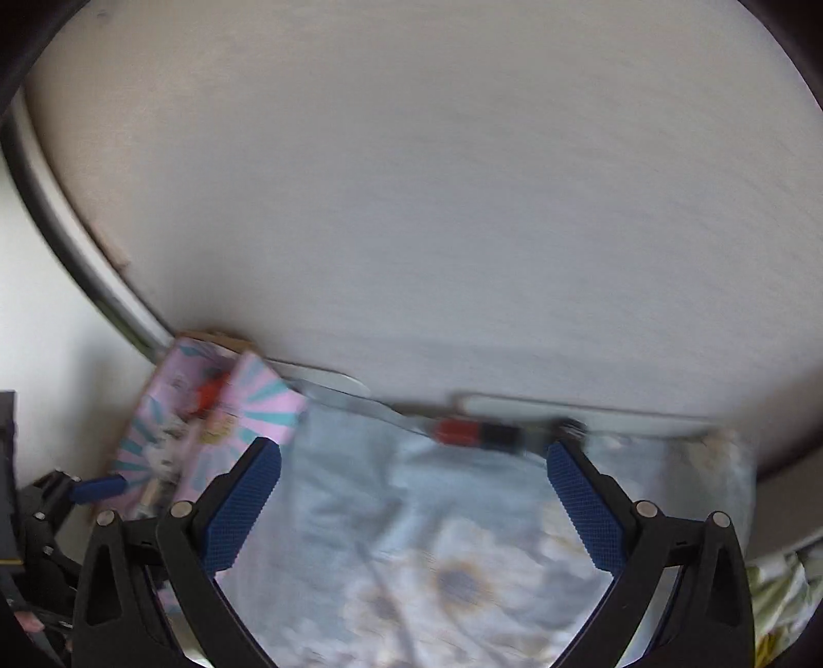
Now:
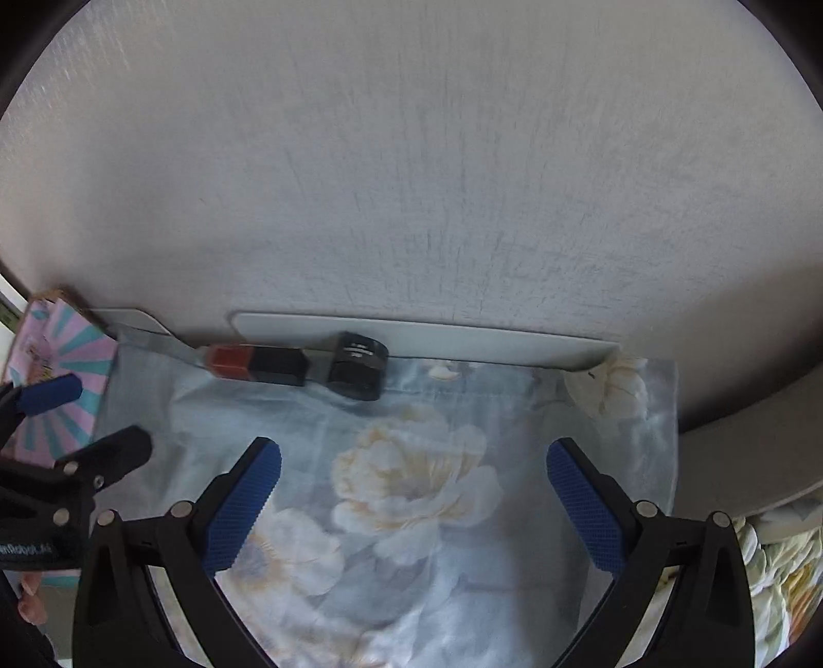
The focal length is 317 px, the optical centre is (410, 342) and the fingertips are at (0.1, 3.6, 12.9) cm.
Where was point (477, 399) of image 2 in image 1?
[635, 462]
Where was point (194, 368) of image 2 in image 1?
[412, 434]
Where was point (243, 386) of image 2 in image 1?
[466, 452]
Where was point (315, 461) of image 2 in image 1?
[531, 510]
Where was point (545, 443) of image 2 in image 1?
[673, 492]
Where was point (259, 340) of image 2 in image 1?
[482, 416]
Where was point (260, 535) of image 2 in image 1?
[474, 567]
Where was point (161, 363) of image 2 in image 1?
[371, 425]
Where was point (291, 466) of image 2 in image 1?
[509, 513]
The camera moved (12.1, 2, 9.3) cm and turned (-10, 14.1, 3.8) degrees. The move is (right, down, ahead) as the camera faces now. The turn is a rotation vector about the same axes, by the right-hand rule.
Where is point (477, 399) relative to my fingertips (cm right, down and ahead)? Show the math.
Same point in image 1: (635, 462)
Lens distortion: too large to triangulate
Depth: about 20.4 cm
Right of the camera: about 4.5 cm
Down from the camera: about 3.8 cm
From the fingertips = (right, down, depth) - fingertips = (4.5, 3.8, 20.4) - (0.1, 3.6, 12.9) = (4.4, 0.2, 7.5) cm
Between the fingers? no
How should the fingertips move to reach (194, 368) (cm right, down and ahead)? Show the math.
Same point in image 1: (412, 434)
Lens distortion: too large to triangulate
Depth: about 22.1 cm
Right of the camera: about -18.2 cm
Down from the camera: about 2.2 cm
From the fingertips = (right, down, depth) - fingertips = (-18.2, 2.2, 22.1) - (0.1, 3.6, 12.9) = (-18.3, -1.4, 9.2) cm
Between the fingers? no
